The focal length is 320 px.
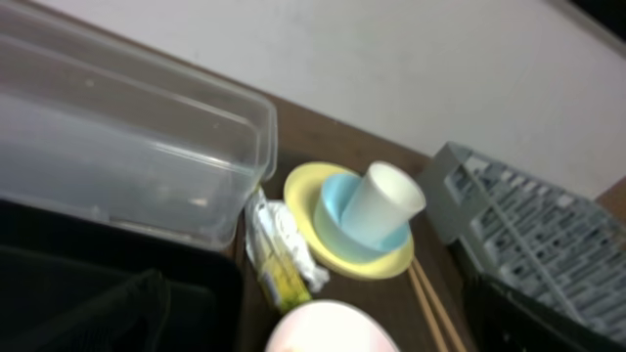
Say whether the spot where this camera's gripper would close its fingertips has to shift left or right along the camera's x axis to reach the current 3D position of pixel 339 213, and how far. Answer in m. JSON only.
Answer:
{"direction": "right", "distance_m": 0.032}

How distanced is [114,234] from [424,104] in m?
0.600

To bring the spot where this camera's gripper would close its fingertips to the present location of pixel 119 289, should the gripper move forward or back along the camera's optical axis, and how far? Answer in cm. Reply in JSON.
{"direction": "back", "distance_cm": 1.8}

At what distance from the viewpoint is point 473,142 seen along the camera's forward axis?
736mm

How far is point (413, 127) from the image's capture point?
2.278ft

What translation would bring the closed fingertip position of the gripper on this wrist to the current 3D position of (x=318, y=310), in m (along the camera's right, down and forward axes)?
(0.003, 0.076, 0.166)

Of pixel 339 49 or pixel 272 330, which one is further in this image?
pixel 339 49

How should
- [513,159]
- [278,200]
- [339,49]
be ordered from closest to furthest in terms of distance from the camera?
1. [278,200]
2. [339,49]
3. [513,159]

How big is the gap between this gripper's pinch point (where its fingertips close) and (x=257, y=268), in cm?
21.5

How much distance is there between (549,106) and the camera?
0.695 m

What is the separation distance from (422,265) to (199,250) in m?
0.299

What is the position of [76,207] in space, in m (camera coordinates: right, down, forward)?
(-0.205, 0.026, 0.270)

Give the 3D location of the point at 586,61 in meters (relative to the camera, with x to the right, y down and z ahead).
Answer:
(0.550, -0.236, 0.638)

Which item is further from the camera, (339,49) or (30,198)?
(339,49)

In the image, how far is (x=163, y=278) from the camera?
264 mm

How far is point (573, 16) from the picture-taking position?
22.87 inches

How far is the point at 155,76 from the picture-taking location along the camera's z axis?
1.047ft

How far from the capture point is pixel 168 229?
0.292 m

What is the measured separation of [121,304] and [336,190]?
1.130ft

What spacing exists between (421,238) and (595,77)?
1.834 ft

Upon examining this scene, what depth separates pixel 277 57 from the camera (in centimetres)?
56.9

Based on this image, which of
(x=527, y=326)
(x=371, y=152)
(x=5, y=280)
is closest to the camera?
(x=527, y=326)

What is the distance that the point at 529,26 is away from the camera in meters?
0.582

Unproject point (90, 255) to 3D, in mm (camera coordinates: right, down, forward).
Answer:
(-175, 61, 244)

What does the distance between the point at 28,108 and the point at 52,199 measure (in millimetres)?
129

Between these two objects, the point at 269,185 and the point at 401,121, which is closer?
the point at 269,185

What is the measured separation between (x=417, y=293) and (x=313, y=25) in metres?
0.449
